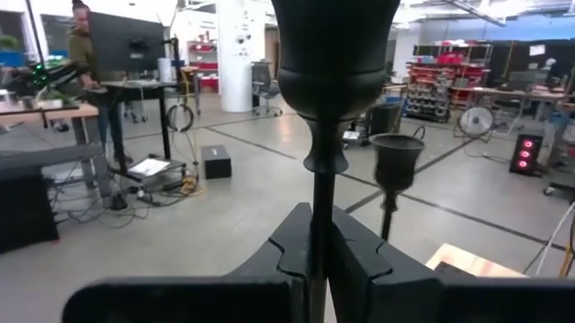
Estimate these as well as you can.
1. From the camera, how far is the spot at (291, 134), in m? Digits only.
4.654
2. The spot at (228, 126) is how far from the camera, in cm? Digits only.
490.2
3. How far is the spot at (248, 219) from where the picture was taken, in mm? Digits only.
2274
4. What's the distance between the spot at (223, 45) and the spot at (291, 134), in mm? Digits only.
1881
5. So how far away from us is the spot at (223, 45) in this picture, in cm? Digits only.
491.0
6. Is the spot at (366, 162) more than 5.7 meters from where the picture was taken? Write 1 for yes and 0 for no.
0
